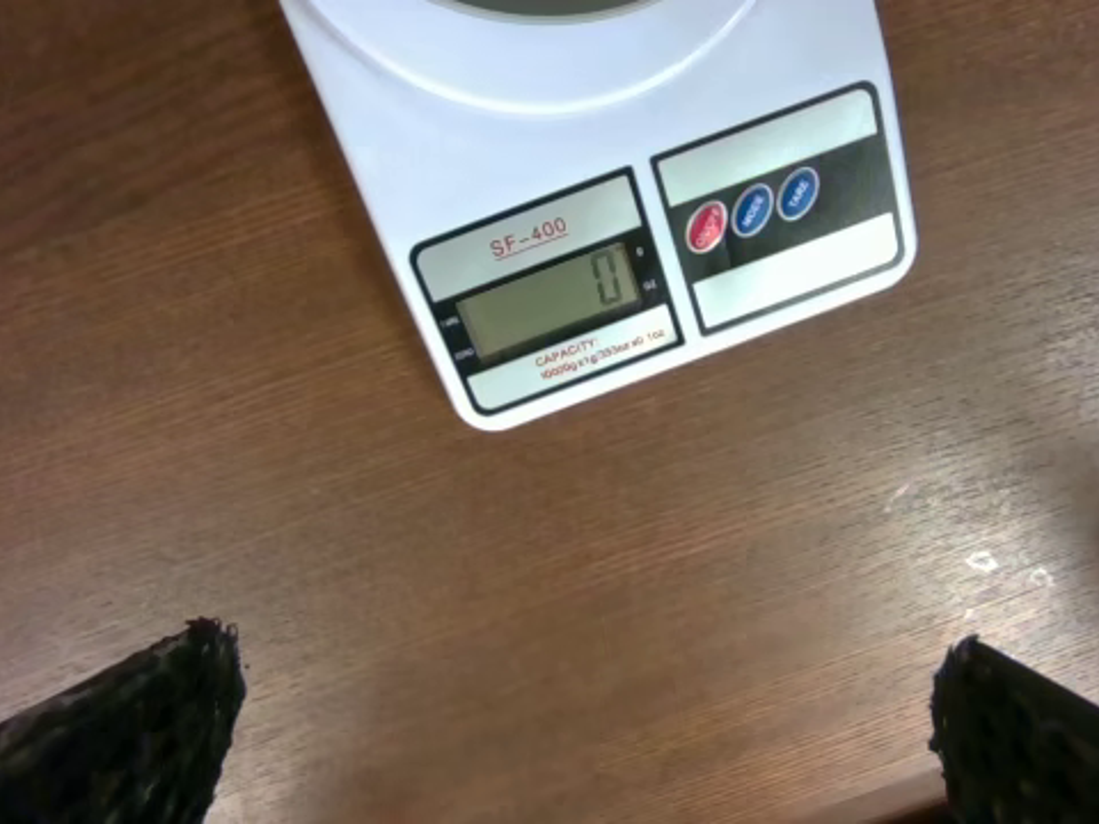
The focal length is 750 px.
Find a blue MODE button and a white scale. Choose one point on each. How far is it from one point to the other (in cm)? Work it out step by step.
Blue MODE button: pixel (800, 186), depth ≈ 22.0 cm
White scale: pixel (628, 159), depth ≈ 21.0 cm
Difference in the image plane ≈ 5.1 cm
Depth difference = 22.0 - 21.0 = 1.0 cm
Straight-line distance = sqrt(difference in the image plane^2 + depth difference^2) = sqrt(5.1^2 + 1.0^2) = 5.2 cm
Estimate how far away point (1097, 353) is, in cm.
26.3
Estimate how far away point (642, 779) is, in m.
0.29
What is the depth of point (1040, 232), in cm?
25.0
